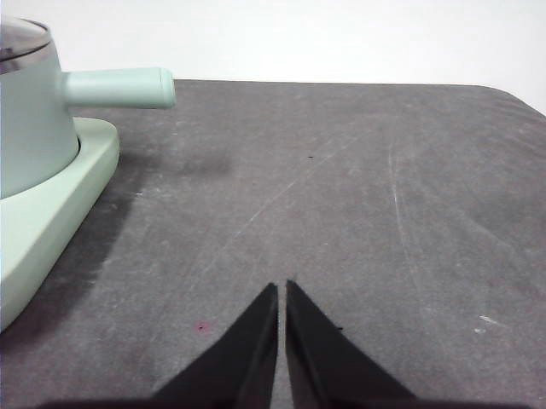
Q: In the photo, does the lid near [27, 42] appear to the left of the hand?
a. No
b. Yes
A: b. Yes
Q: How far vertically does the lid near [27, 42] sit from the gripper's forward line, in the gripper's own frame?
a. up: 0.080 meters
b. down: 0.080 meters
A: a. up: 0.080 meters
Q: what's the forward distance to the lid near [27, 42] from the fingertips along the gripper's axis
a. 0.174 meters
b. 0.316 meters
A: a. 0.174 meters
